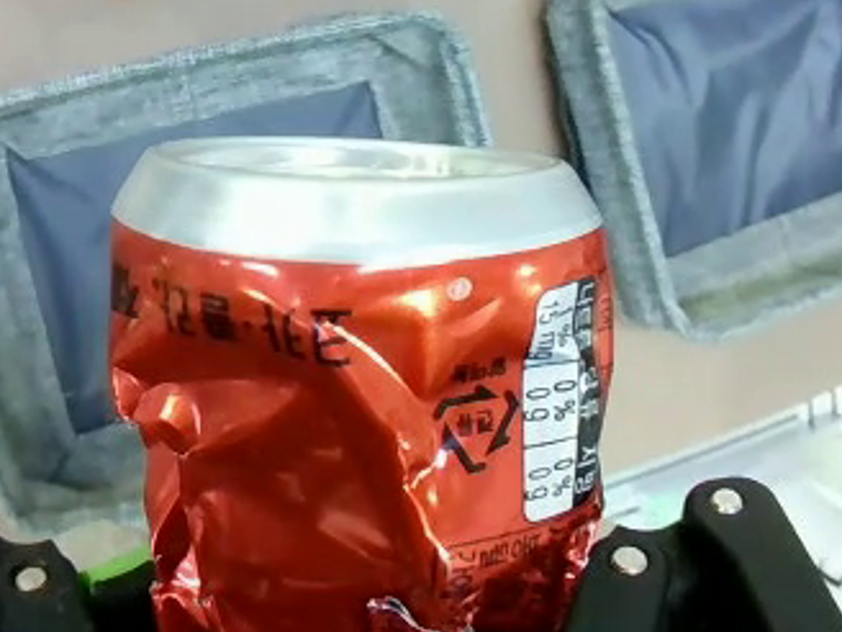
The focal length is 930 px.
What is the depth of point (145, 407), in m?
0.102
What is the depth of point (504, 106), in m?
0.536
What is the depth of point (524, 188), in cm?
9.9
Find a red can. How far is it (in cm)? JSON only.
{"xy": [352, 422], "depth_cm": 9.2}
